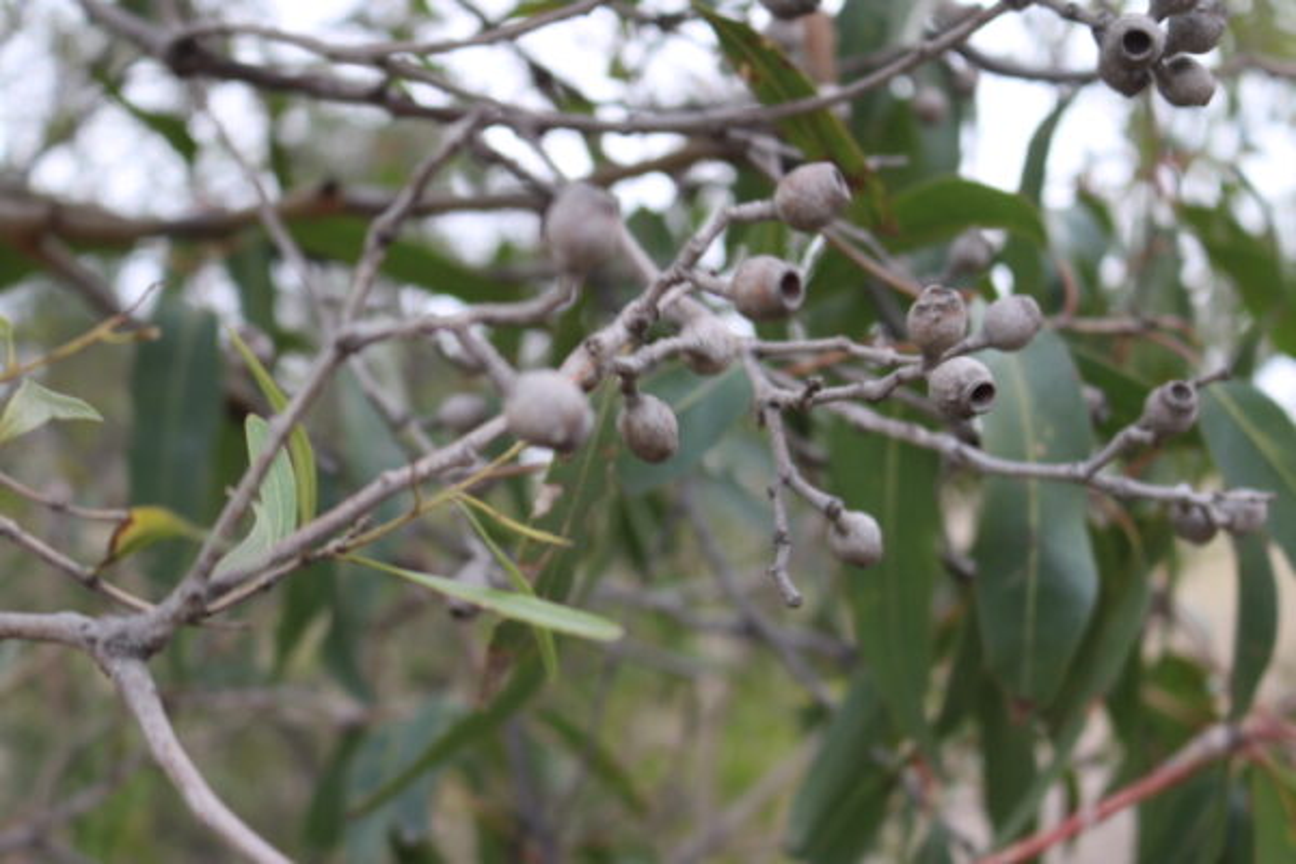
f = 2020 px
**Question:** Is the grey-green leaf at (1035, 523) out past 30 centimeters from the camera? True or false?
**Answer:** true

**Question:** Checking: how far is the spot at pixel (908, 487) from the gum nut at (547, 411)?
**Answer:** 22.3 centimeters

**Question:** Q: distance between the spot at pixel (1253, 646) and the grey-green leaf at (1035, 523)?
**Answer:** 6.9 centimeters

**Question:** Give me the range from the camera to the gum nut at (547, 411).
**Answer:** 27.2 centimeters

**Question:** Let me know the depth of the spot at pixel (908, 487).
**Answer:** 48.1 centimeters

